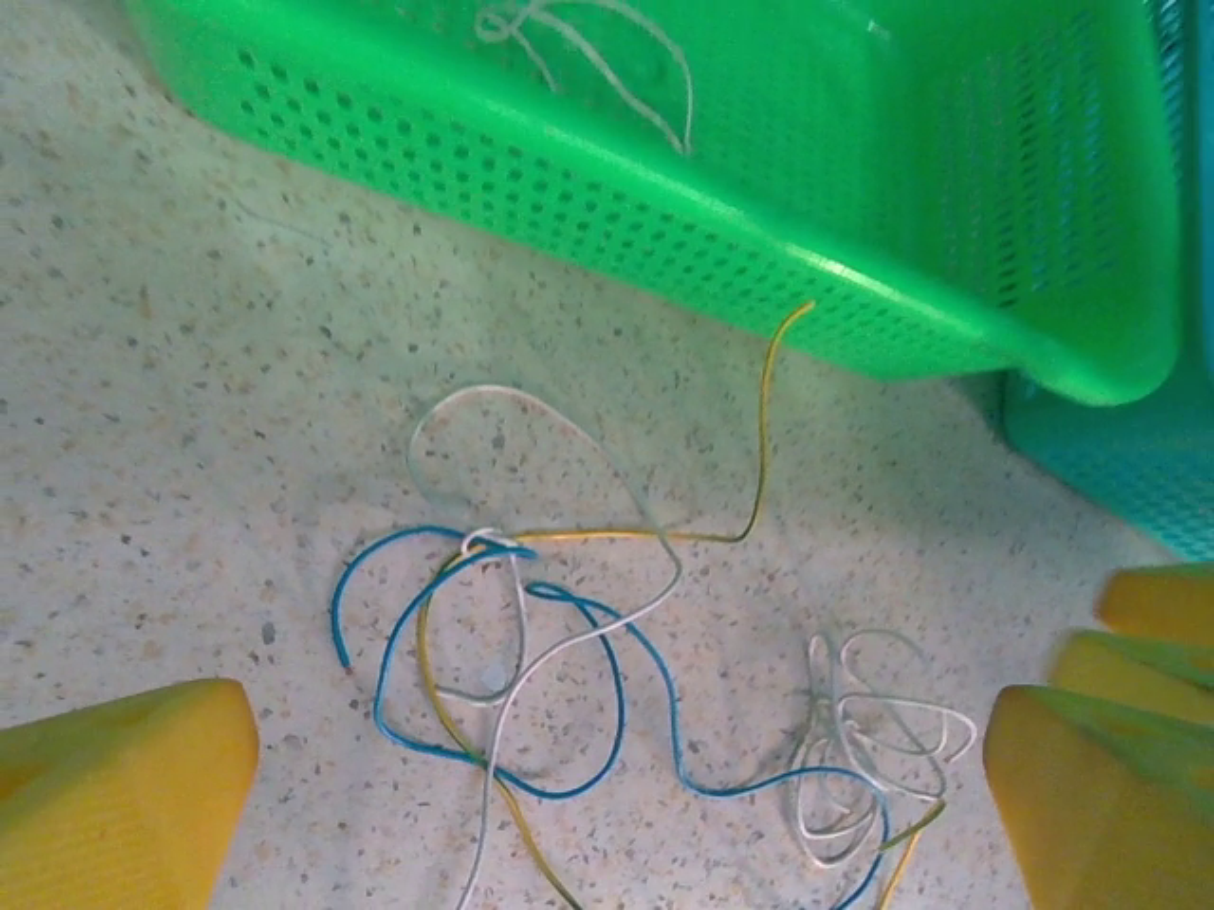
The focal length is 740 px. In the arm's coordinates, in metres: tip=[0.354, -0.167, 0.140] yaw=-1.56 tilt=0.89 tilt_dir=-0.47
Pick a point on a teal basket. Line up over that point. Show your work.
Teal basket: pixel (1140, 459)
Where the gripper would land: (386, 694)
Gap right in the picture ≈ 0.283 m
Gap up in the picture ≈ 0.091 m
Picture right, in the arm's axes = (cos(yaw), sin(yaw)) = (cos(-1.56), sin(-1.56)) = (0.011, -1.000)
Picture up, in the arm's axes = (-sin(yaw), cos(yaw)) = (1.000, 0.011)
Move = gap right × picture right + gap up × picture up = 0.283 × (0.011, -1.000) + 0.091 × (1.000, 0.011) = (0.094, -0.282) m
Goal = tip + move = (0.354, -0.167) + (0.094, -0.282) = (0.448, -0.449) m
Length of the move = √(0.094² + (-0.282)²) = 0.297 m
Lined up already (within 0.02 m)? 0.297 ≥ 0.02, so no
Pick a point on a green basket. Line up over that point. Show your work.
Green basket: pixel (945, 171)
Where the gripper would land: (386, 694)
Gap right in the picture ≈ 0.231 m
Gap up in the picture ≈ 0.233 m
Picture right, in the arm's axes = (cos(yaw), sin(yaw)) = (cos(-1.56), sin(-1.56)) = (0.011, -1.000)
Picture up, in the arm's axes = (-sin(yaw), cos(yaw)) = (1.000, 0.011)
Move = gap right × picture right + gap up × picture up = 0.231 × (0.011, -1.000) + 0.233 × (1.000, 0.011) = (0.236, -0.228) m
Goal = tip + move = (0.354, -0.167) + (0.236, -0.228) = (0.590, -0.395) m
Length of the move = √(0.236² + (-0.228)²) = 0.328 m
Lined up already (within 0.02 m)? 0.328 ≥ 0.02, so no
